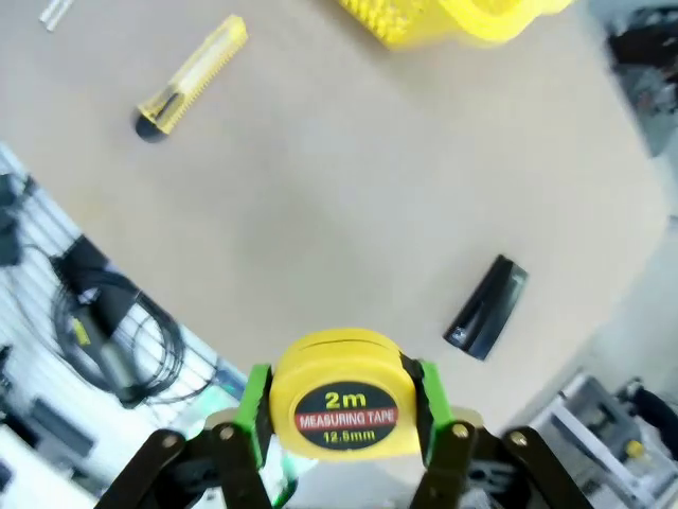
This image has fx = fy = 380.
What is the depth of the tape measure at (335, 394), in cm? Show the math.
True size ~ 5.0 cm
Endpoints: (269, 401), (414, 388)
Size in the image = sqrt((414 - 269)**2 + (401 - 388)**2) = 146 px
Depth = focal length * true size / size in the image = 380 * 5.0 / 146 = 13.0 cm
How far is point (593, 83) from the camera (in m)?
0.377
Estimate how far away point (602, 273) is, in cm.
45.6
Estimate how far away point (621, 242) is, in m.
0.449
